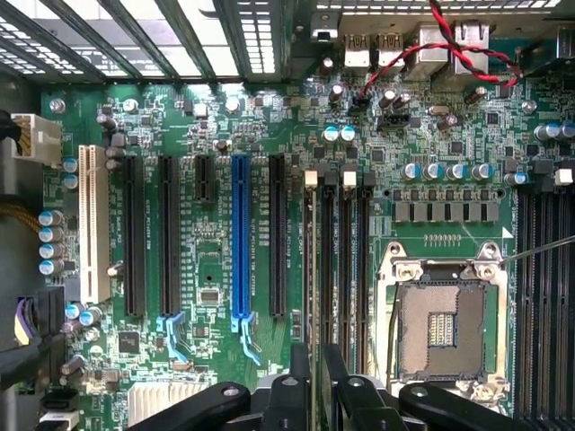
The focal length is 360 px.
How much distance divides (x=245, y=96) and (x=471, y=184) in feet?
0.460

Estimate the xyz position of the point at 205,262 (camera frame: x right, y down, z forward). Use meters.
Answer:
(-0.047, 0.025, 0.205)

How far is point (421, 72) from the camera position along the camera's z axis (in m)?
0.190

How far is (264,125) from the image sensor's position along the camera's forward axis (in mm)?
203

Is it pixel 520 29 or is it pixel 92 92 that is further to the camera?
pixel 92 92

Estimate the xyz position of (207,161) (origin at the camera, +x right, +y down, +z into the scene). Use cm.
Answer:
(-4.4, -3.2, 19.6)

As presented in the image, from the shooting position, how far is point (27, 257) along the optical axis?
19.7 centimetres

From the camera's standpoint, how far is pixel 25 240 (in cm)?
19.7

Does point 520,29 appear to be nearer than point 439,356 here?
Yes

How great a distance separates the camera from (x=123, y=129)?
0.664 feet

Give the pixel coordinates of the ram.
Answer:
(312, 260)

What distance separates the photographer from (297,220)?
204mm

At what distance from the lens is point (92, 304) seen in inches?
8.07

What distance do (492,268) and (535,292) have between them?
0.108 ft

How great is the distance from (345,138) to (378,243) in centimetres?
6.3

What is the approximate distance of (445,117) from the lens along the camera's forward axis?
0.665 feet

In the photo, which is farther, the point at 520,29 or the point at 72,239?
the point at 72,239

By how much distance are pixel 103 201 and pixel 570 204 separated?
0.872ft
